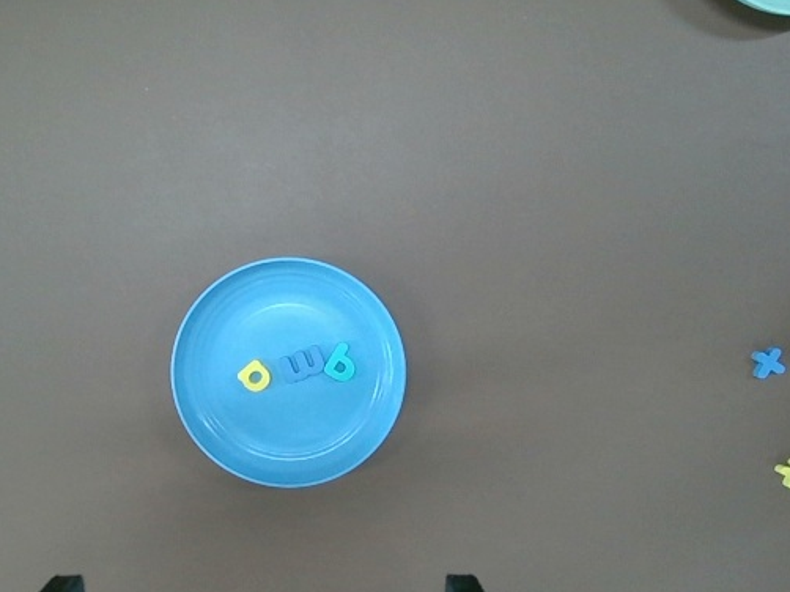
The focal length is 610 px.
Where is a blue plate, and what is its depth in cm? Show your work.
Position in the image: (288, 358)
Opposite edges: (172, 373), (405, 373)
Apparent span = 405 - 172 = 233 px
Actual span ≈ 19.8 cm
Depth = focal length · actual span / apparent span = 610 · 19.8 / 233 = 51.8 cm
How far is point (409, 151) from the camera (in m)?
0.514
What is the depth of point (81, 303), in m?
0.528
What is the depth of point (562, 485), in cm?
56.1
